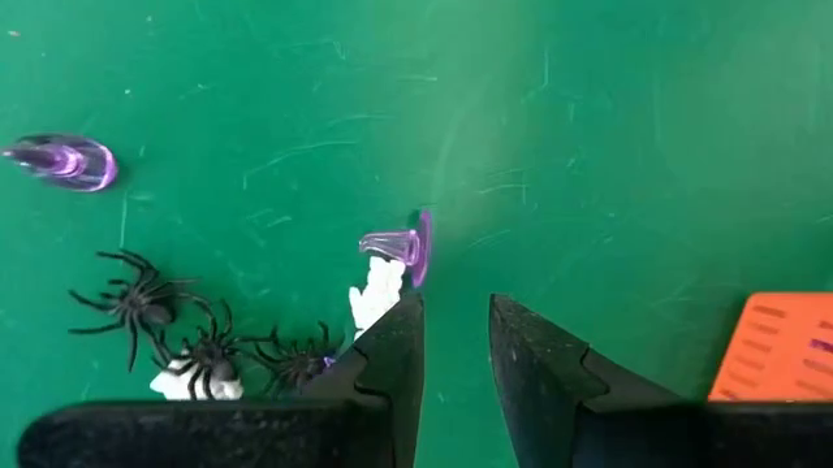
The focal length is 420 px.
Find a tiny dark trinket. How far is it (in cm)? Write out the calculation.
Location: (296, 363)
Edge pixels: (261, 363), (336, 351)
Size in pixels = √((336 − 261)² + (363 − 351)²) = 76 px
Physical size ≈ 2.3 cm
Depth = focal length × physical size / size in pixels = 420 × 2.3 / 76 = 12.7 cm
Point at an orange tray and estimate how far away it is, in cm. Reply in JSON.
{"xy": [776, 368], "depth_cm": 14.6}
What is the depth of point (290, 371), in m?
0.13
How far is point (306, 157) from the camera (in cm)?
12.9
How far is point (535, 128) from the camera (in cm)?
14.5
